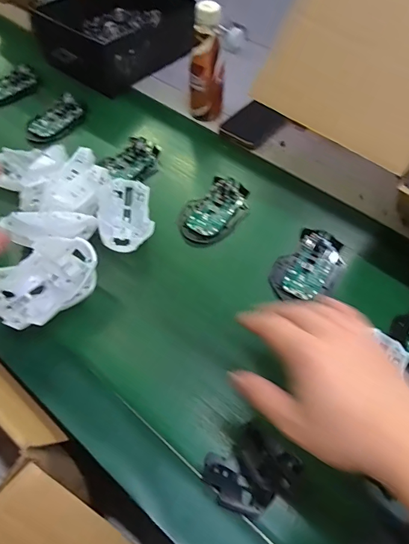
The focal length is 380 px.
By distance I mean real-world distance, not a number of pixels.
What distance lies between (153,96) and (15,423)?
0.58 m

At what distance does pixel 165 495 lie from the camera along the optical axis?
1.155 ft

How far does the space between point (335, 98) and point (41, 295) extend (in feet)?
1.30

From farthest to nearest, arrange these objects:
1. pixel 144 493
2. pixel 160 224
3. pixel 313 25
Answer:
pixel 160 224 > pixel 313 25 > pixel 144 493

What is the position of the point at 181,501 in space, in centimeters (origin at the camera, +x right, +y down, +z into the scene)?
(-2.1, 21.0, 35.1)

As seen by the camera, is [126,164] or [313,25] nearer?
[313,25]

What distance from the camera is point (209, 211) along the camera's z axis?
1.713 ft

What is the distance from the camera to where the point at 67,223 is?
45.5 centimetres

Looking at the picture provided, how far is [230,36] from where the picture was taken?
29.35 inches

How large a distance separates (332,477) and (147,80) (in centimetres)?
67.6

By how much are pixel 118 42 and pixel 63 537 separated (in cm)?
66.7

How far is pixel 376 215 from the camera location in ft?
1.78

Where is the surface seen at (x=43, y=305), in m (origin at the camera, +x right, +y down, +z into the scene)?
(-0.176, 0.037, 0.418)

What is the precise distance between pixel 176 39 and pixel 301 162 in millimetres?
335

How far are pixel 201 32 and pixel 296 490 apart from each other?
576 millimetres

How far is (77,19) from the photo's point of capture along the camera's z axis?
732 millimetres

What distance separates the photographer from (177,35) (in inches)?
27.22

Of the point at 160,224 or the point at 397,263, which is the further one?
the point at 160,224

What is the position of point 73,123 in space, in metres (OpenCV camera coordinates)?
(-0.218, -0.247, 0.636)

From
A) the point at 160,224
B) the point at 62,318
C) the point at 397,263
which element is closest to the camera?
the point at 62,318

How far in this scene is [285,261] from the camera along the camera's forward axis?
48.7cm

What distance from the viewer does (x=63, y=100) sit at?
2.050ft

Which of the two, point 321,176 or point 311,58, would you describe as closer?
point 311,58
